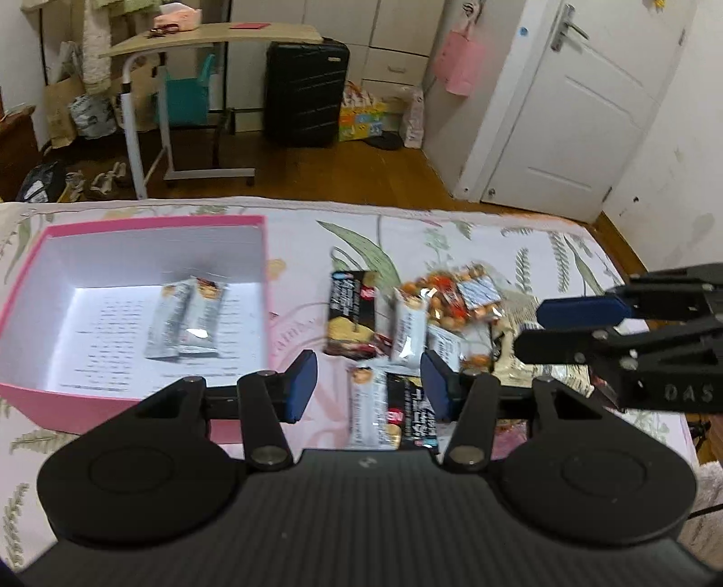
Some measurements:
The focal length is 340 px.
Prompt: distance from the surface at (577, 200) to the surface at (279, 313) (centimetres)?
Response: 179.7 cm

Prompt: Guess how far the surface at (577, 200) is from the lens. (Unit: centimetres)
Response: 156.5 cm

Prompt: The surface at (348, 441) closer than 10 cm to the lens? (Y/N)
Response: N

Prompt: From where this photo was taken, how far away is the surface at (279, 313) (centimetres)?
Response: 39.0 cm

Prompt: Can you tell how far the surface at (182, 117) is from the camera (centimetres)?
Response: 114.0 cm

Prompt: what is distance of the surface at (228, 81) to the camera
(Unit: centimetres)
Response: 131.7 cm

